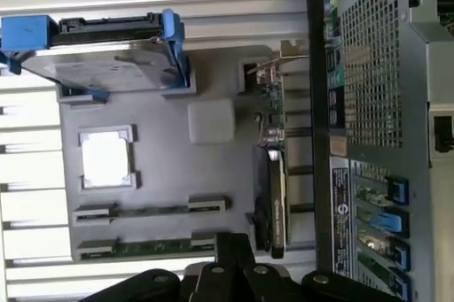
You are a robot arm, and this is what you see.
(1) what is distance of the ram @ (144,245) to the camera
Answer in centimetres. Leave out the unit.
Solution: 34
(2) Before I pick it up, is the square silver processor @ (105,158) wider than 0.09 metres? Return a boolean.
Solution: False
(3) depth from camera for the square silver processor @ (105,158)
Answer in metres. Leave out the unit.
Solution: 0.34
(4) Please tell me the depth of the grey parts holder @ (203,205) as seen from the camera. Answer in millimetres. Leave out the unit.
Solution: 332
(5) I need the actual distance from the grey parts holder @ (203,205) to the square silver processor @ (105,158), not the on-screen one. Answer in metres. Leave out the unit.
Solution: 0.10
